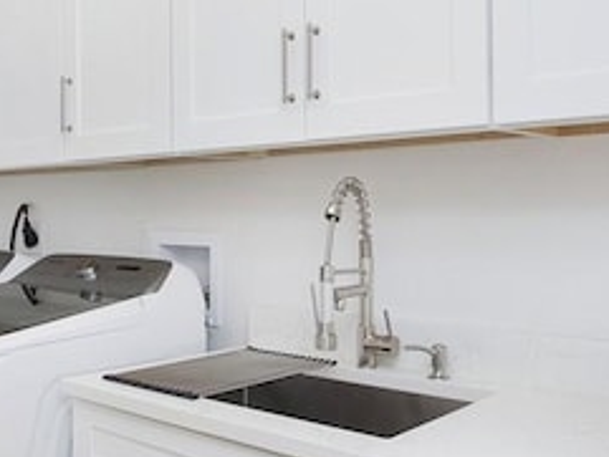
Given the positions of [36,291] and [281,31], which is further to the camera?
[36,291]

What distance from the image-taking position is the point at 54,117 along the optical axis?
7.41 ft

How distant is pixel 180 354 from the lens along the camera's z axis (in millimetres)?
2108

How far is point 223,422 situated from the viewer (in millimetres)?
1415

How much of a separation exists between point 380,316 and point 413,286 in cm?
11

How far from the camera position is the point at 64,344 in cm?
183

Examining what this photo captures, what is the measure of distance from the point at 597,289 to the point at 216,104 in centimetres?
91

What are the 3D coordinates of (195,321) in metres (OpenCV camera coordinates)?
(-0.30, 0.25, 2.15)

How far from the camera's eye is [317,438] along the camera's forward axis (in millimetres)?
1313

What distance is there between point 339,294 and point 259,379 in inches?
10.4

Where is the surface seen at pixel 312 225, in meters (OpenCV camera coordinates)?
(0.02, -0.01, 2.06)

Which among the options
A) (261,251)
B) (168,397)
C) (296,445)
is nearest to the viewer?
(296,445)

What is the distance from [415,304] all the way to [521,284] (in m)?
0.26

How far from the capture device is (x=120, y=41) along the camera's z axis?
81.0 inches

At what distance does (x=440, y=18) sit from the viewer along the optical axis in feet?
4.79

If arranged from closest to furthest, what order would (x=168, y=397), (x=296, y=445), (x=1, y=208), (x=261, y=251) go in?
(x=296, y=445) → (x=168, y=397) → (x=261, y=251) → (x=1, y=208)

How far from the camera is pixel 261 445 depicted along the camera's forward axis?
1.36m

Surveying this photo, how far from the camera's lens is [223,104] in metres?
1.82

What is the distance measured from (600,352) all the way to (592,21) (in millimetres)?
661

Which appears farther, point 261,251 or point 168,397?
point 261,251

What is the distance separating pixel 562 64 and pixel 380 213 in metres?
0.69

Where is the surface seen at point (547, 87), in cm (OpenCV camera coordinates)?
(40, -24, 136)

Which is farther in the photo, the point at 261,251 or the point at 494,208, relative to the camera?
the point at 261,251
